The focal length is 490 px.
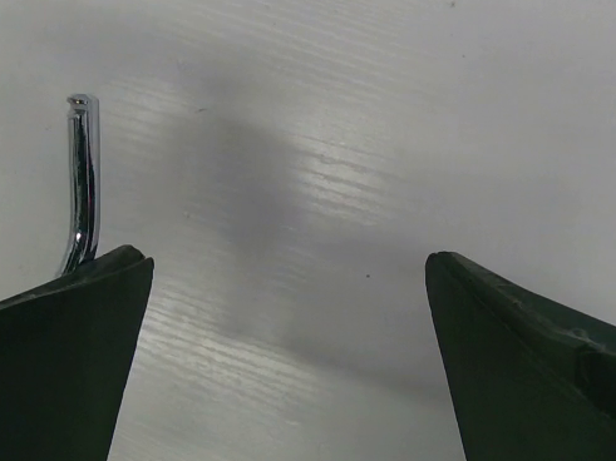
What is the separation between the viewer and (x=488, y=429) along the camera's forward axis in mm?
108

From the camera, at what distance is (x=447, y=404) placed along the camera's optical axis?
20.3cm

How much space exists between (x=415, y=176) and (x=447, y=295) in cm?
8.2

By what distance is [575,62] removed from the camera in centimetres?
20.0

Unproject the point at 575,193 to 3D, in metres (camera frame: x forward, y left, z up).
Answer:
(0.200, -0.108, 0.015)

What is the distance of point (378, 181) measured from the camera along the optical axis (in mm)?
206

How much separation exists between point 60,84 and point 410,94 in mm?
156

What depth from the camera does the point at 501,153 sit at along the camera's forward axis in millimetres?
202

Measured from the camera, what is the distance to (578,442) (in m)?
0.08

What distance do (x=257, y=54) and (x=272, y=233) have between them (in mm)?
78

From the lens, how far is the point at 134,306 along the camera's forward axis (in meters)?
0.14

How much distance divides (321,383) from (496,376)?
0.369 feet

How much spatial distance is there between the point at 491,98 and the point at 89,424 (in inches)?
7.23

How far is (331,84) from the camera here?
0.681 feet

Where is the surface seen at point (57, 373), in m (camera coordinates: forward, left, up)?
(0.092, 0.047, -0.027)

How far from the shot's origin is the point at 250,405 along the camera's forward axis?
0.21 meters

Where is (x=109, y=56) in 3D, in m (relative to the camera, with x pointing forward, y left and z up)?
(0.215, 0.090, 0.078)

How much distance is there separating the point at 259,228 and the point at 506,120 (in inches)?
4.40
